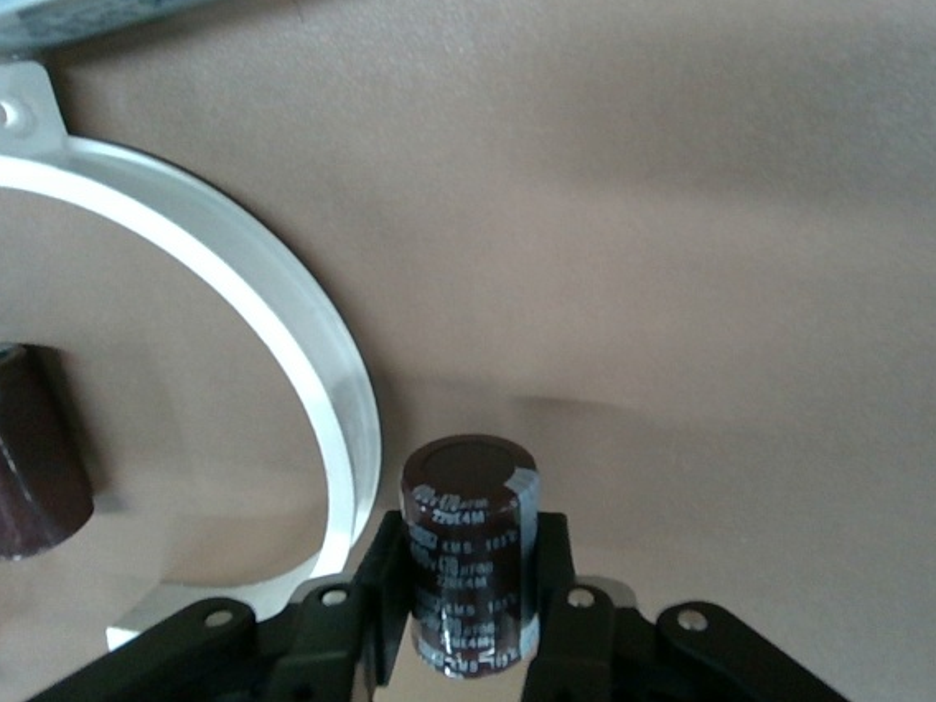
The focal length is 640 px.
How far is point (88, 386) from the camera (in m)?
0.199
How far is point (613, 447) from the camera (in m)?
0.179
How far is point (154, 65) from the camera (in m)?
0.155
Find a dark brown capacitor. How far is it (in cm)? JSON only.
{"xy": [468, 554], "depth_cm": 12.8}
